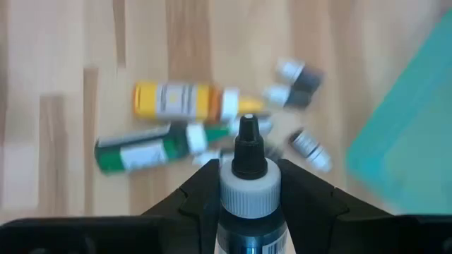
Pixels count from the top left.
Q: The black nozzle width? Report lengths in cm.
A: 1.1cm
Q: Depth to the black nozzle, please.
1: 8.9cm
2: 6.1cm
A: 1
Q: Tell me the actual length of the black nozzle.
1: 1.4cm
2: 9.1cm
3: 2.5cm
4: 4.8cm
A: 3
